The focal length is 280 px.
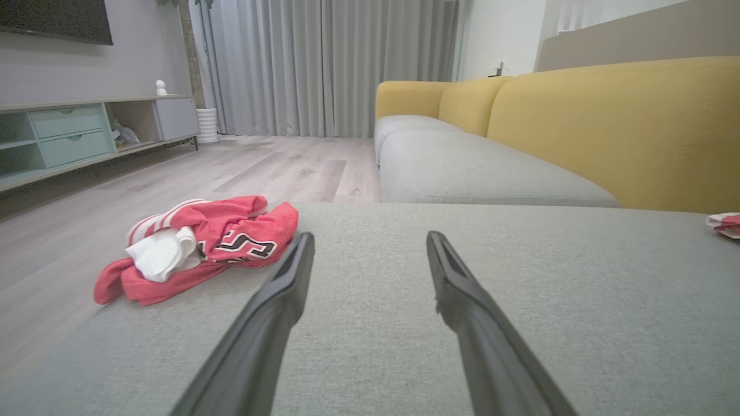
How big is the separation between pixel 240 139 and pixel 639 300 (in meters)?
3.748

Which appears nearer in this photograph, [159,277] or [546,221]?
[159,277]

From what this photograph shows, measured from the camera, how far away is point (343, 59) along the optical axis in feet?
11.207

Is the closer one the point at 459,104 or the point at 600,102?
the point at 600,102

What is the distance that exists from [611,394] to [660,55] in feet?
4.390

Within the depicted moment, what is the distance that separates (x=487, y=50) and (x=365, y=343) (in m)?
2.892

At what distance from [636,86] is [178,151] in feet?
10.699

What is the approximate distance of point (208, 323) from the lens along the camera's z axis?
238mm

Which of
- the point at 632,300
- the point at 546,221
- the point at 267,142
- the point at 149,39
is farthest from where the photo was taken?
the point at 267,142

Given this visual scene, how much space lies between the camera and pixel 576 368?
20.0 cm

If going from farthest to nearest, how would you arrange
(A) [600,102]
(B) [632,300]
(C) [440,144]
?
(C) [440,144] → (A) [600,102] → (B) [632,300]

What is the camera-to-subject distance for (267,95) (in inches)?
140.18

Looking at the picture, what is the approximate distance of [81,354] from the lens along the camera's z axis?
0.215m

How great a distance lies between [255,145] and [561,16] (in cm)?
279.7

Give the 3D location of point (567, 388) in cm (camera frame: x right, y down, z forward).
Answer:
(13.6, 11.6, 18.7)

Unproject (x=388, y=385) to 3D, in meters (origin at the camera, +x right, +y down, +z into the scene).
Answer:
(0.012, 0.113, 0.191)

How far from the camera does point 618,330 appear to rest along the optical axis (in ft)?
0.742

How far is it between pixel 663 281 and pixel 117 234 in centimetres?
164.7

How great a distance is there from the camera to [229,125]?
369.4 cm

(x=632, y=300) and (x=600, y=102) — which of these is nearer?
(x=632, y=300)

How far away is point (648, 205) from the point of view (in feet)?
2.202

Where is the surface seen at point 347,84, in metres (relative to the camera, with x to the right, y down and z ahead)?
(-0.280, -1.712, 3.532)

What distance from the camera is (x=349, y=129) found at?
3.749 metres
